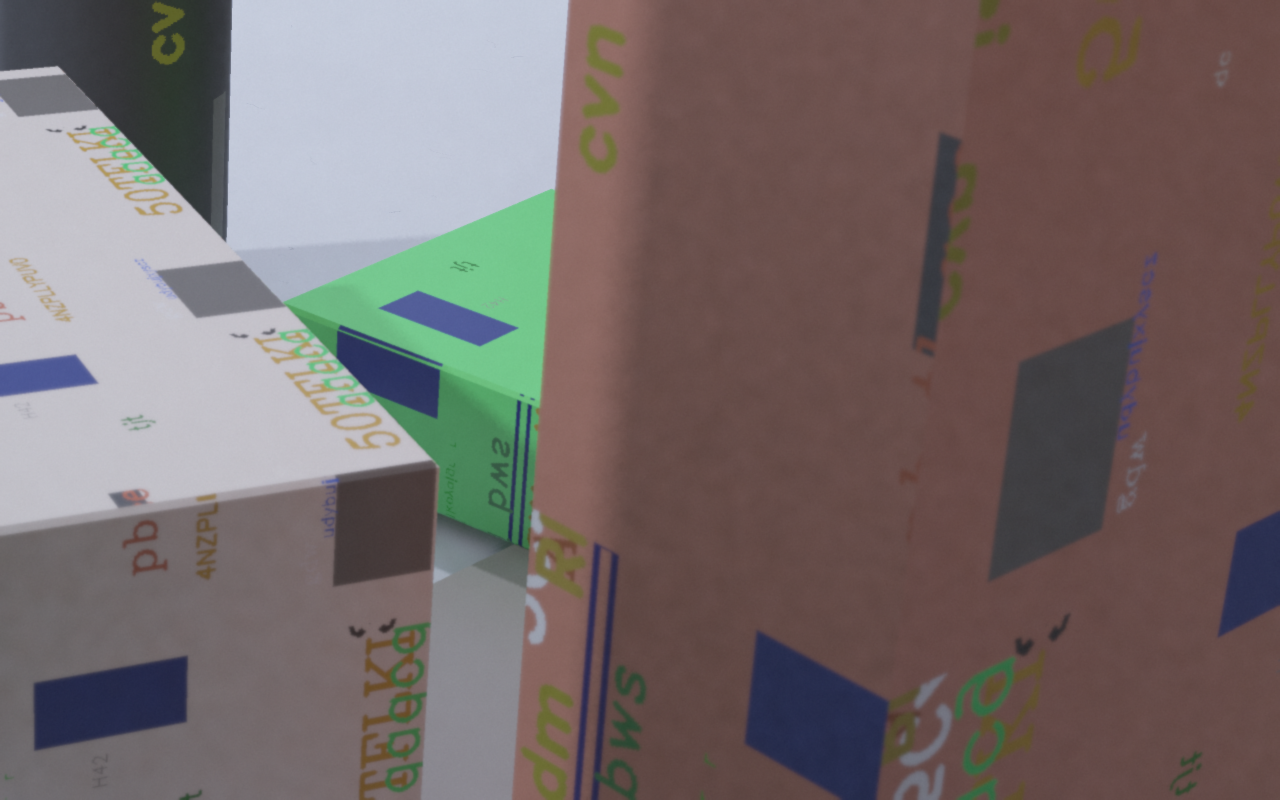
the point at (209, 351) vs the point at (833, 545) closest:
point at (833, 545)
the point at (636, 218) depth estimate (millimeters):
332
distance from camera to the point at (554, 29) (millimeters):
770
